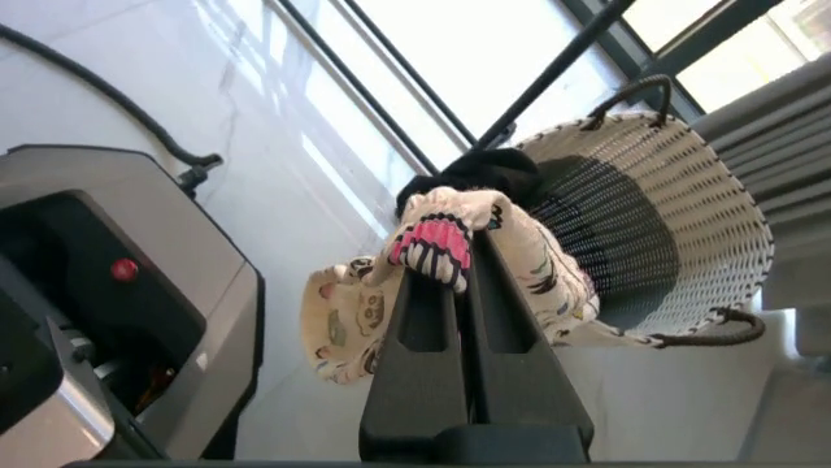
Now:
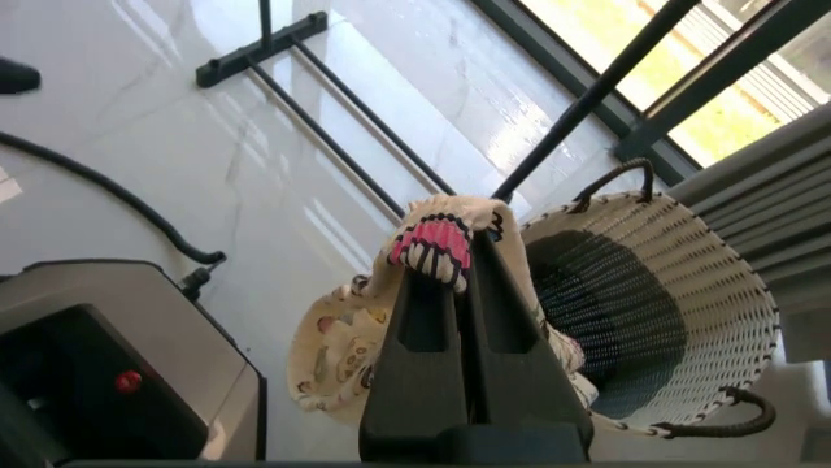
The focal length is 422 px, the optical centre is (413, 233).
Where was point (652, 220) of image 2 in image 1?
[661, 147]
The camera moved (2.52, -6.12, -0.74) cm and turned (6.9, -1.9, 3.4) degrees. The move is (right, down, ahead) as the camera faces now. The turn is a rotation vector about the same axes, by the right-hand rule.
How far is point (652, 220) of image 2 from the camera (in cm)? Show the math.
Match in image 1: (661, 147)
Lens distortion: small
Corrected for the turn = (661, 147) rotated by (-6.9, 1.9, -3.4) degrees = (671, 183)
Disparity in y = 183 − 220 = -37 px
Pixels from centre = 183 − 233 = -50 px
Depth = (focal length × move down − pixels from centre × move ahead) / disparity = (422 × (-6.12) − (-50) × (-0.74)) / (-37) = (-2582.64 − 37) / (-37) = -2619.64 / (-37) = 70.8 cm
